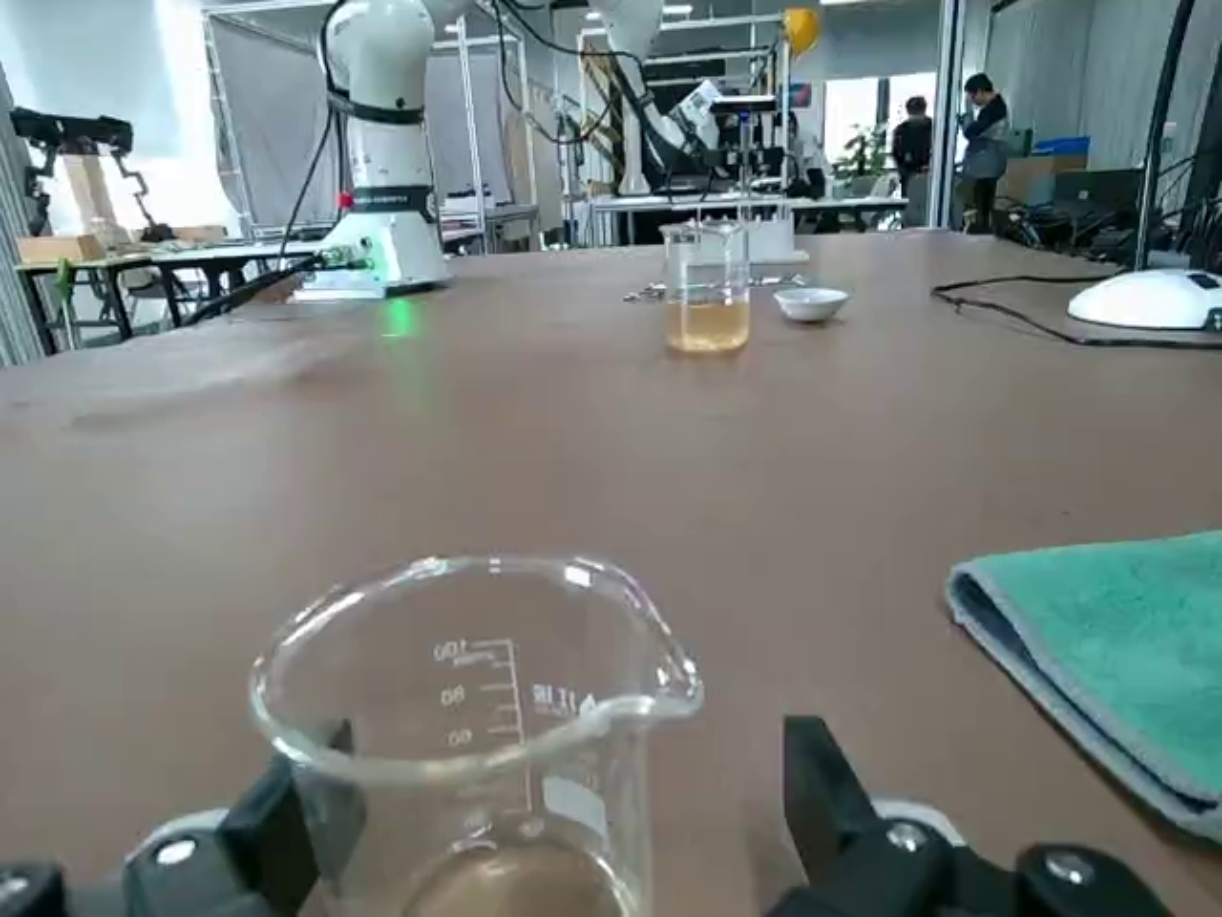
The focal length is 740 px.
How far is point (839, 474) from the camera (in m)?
0.352
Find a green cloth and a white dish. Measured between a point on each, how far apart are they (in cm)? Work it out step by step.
Green cloth: at (1104, 629), depth: about 20.3 cm
White dish: at (804, 304), depth: about 69.3 cm
Offset in the image plane: about 19.8 cm
Depth offset = 69.3 - 20.3 = 49.0 cm
Total distance = sqrt(offset in the image plane^2 + depth offset^2) = sqrt(19.8^2 + 49.0^2) = 52.8 cm
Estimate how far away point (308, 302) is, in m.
1.081
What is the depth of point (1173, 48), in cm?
60.3
